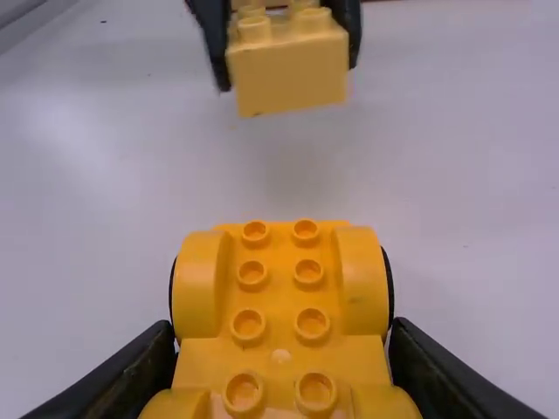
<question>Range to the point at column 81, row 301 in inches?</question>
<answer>5.0 inches</answer>
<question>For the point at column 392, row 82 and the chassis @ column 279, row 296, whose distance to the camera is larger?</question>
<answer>the point at column 392, row 82</answer>
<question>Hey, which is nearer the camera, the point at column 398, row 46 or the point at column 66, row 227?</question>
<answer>the point at column 66, row 227</answer>
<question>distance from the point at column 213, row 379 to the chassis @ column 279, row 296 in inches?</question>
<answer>1.0 inches</answer>
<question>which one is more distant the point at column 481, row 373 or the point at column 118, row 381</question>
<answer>the point at column 481, row 373</answer>
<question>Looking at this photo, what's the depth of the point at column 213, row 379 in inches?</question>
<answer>3.1 inches</answer>
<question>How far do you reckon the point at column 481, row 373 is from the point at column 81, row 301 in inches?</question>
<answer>5.4 inches</answer>
